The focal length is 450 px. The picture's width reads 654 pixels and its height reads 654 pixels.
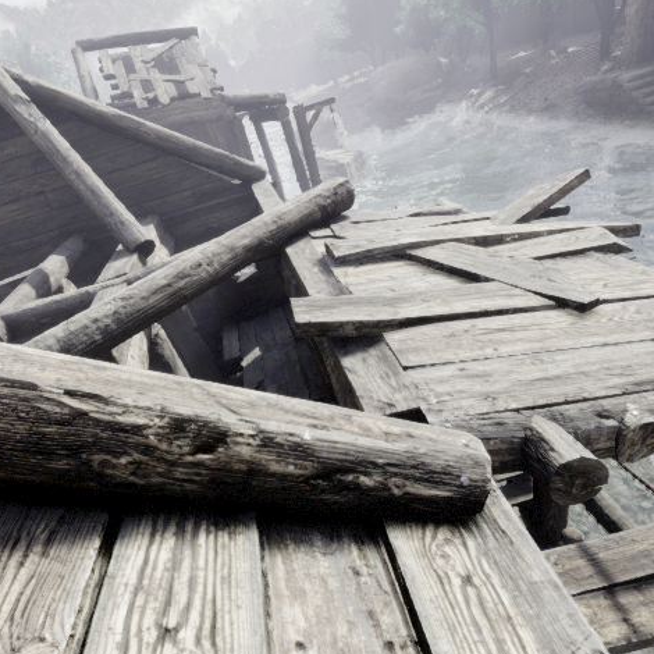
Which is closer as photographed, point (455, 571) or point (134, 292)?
point (455, 571)

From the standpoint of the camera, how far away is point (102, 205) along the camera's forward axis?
712cm

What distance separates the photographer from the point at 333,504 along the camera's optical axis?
1577 millimetres

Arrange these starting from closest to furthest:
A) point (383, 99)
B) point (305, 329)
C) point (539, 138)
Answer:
point (305, 329)
point (539, 138)
point (383, 99)

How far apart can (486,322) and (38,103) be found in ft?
30.9

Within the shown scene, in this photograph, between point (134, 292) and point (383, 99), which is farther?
point (383, 99)

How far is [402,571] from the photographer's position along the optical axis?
1.43 meters

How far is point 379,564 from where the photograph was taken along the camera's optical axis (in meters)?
1.50

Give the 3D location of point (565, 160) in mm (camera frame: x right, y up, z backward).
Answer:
(11465, 7866, -23401)

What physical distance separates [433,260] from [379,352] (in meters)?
1.61

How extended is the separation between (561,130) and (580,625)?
2936 centimetres

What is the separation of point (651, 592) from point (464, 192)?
22.2 metres

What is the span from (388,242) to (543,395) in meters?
2.58

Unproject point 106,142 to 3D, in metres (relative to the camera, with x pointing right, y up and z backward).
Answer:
(-4.44, 3.64, -9.08)

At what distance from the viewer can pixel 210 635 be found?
1027mm

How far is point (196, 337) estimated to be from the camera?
9.25 metres

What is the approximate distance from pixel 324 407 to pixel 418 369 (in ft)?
3.79

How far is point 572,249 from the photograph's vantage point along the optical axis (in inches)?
174

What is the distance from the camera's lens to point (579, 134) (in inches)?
986

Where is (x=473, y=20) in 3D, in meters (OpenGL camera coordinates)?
(11.33, 23.74, -38.59)

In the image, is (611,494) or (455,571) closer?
(455,571)

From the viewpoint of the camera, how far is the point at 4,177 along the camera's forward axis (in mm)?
8921

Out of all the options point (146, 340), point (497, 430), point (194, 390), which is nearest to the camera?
point (194, 390)
